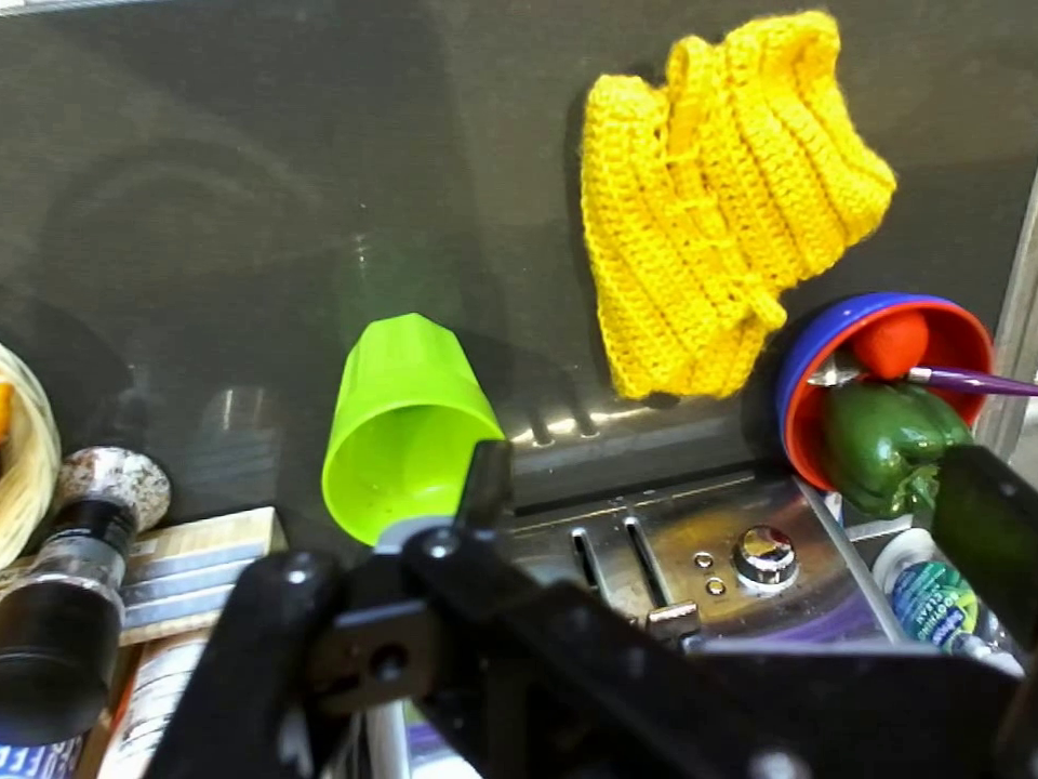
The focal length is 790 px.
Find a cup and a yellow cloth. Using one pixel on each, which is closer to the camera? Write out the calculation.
Cup: at (416, 387), depth ≈ 34.9 cm
Yellow cloth: at (739, 185), depth ≈ 39.6 cm
Comparison: 34.9 < 39.6
Answer: cup
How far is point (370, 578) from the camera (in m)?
0.117
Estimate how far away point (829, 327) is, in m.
0.471
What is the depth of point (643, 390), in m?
0.459
